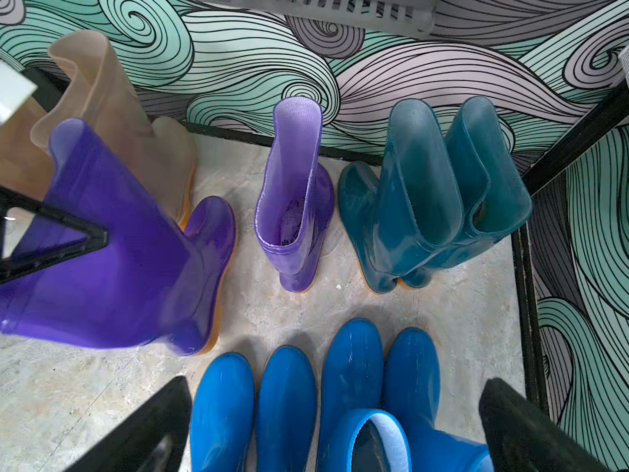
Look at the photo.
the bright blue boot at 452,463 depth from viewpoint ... 22 cm
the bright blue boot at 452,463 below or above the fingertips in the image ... below
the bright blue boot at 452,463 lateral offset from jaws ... 9 cm right
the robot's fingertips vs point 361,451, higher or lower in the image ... higher
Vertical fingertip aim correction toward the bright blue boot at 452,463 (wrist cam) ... down
